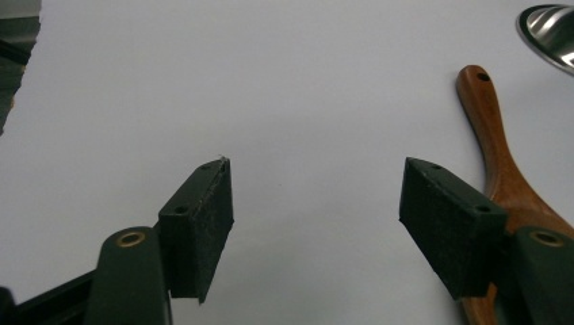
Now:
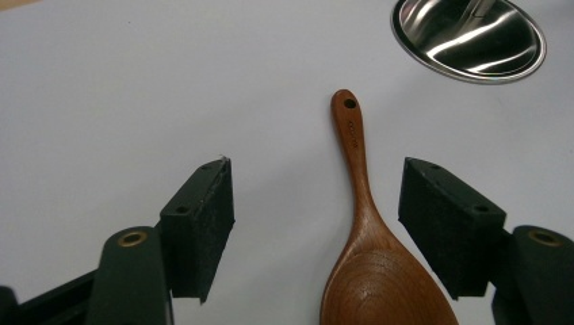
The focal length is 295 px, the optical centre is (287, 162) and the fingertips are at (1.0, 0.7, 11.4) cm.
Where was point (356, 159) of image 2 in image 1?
[494, 123]
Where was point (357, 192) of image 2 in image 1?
[496, 153]
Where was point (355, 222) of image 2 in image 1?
[495, 179]
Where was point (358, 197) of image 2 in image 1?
[498, 157]
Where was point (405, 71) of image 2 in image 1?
[534, 68]
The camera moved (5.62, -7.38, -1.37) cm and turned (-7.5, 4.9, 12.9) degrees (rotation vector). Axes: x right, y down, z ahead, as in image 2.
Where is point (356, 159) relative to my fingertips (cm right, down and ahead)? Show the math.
Same point in image 1: (494, 123)
Lens distortion: small
Corrected for the turn = (494, 123) rotated by (7.5, -4.9, -12.9) degrees = (447, 44)
Parallax in y = 44 - 159 = -115 px
Pixels from centre = 44 - 162 = -118 px
Depth = (focal length · move down - pixels from centre · move ahead) / parallax = (295 · (-7.38) - (-118) · (-1.37)) / (-115) = (-2177.1 - 161.66) / (-115) = -2338.76 / (-115) = 20.3 cm
Right of the camera = (x - centre x) · depth / focal length = (356 - 287) · 20.3 / 295 = 4.7 cm
Down from the camera = (y - centre y) · depth / focal length = (159 - 162) · 20.3 / 295 = -0.2 cm
From the fingertips = (right, down, depth) - fingertips = (4.7, -0.2, 20.3) - (1.0, 0.7, 11.4) = (3.7, -0.9, 8.9) cm
Is that point where the fingertips would close? no
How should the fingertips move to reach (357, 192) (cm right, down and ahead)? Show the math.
Same point in image 1: (496, 153)
Lens distortion: small
Corrected for the turn = (496, 153) rotated by (7.5, -4.9, -12.9) degrees = (453, 73)
Parallax in y = 73 - 192 = -119 px
Pixels from centre = 73 - 162 = -89 px
Depth = (focal length · move down - pixels from centre · move ahead) / parallax = (295 · (-7.38) - (-89) · (-1.37)) / (-119) = (-2177.1 - 121.93) / (-119) = -2299.03 / (-119) = 19.3 cm
Right of the camera = (x - centre x) · depth / focal length = (357 - 287) · 19.3 / 295 = 4.6 cm
Down from the camera = (y - centre y) · depth / focal length = (192 - 162) · 19.3 / 295 = 2.0 cm
From the fingertips = (right, down, depth) - fingertips = (4.6, 2.0, 19.3) - (1.0, 0.7, 11.4) = (3.6, 1.3, 7.9) cm
Is that point where the fingertips would close? no
